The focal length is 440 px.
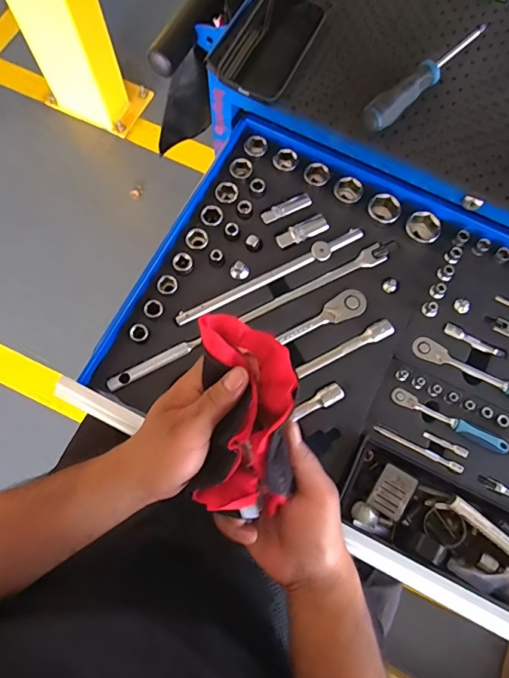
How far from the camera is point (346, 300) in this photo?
20.14 inches

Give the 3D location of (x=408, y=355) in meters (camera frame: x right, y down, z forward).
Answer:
(0.176, 0.019, 0.497)

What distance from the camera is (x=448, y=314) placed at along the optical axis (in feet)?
1.683

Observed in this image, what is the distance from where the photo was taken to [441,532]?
469mm

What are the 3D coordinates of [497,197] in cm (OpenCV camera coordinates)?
(26.0, -15.2, 46.7)

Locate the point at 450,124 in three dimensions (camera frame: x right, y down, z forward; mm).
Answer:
(222, -242, 493)

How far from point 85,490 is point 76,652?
0.098m

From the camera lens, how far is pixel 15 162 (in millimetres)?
1658

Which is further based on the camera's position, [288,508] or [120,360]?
[120,360]

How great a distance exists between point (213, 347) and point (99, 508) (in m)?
0.149

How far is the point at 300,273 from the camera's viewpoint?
0.522 meters

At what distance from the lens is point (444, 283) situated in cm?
52.4

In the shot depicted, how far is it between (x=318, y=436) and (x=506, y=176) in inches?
13.75

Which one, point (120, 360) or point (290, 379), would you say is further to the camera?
point (120, 360)

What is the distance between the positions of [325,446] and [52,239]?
65.26 inches

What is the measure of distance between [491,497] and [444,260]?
10.73 inches

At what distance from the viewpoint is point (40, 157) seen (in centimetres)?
166.2

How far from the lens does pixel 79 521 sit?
328 mm

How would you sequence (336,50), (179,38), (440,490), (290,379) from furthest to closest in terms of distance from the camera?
(179,38), (336,50), (440,490), (290,379)

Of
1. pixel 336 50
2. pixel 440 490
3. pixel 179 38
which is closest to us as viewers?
pixel 440 490

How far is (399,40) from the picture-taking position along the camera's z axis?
0.530 meters

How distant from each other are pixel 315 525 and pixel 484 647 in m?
1.290

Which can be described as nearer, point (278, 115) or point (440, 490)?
point (440, 490)
